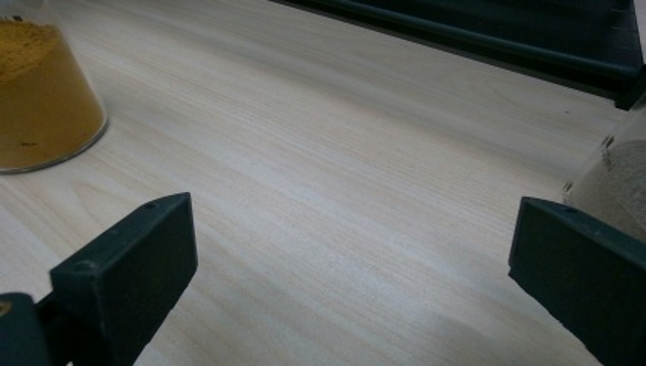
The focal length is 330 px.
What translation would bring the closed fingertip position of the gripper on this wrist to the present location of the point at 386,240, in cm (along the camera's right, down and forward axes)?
(1.8, 1.8, 2.8)

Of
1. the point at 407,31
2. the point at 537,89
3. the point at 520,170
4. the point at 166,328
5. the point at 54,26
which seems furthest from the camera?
the point at 407,31

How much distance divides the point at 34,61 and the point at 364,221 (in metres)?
0.15

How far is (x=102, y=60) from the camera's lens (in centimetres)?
23.2

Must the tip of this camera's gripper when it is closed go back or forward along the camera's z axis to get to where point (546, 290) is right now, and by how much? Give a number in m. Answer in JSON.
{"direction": "back", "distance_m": 0.035}

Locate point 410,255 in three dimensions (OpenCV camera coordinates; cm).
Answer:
(3.6, 3.0, 13.6)

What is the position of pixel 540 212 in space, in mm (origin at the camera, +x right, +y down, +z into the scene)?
(52, 7, 79)

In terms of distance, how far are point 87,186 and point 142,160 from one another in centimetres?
2.6

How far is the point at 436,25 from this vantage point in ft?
0.90

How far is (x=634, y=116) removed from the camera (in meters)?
0.10

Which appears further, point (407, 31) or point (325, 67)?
point (407, 31)

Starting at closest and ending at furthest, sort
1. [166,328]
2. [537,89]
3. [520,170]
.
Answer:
[166,328]
[520,170]
[537,89]

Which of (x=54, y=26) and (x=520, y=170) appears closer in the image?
(x=54, y=26)

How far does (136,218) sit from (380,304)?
87 millimetres

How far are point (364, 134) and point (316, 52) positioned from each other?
0.11 m

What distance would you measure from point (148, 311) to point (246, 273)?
0.200 ft

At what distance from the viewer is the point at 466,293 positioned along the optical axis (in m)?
0.12

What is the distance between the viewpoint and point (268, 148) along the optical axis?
17.6cm

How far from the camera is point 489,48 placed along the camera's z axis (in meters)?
0.26

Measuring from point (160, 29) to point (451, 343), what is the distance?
0.30 meters

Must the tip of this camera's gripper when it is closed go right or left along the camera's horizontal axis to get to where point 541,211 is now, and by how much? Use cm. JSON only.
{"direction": "right", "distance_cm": 4.3}

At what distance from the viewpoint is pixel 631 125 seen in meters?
0.10

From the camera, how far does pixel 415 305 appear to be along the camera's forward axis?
121 millimetres

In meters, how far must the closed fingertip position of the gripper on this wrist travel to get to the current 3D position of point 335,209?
0.04

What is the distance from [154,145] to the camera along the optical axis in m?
0.17

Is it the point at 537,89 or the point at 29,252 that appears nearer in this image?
the point at 29,252

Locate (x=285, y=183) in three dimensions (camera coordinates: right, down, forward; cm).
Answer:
(-1.8, 0.0, 16.0)
